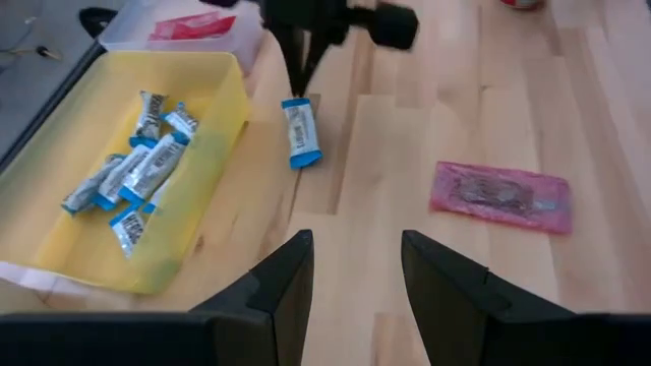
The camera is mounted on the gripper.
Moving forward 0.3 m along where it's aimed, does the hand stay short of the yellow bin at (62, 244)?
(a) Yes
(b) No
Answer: b
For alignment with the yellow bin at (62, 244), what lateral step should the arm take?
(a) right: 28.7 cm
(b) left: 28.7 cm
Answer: b
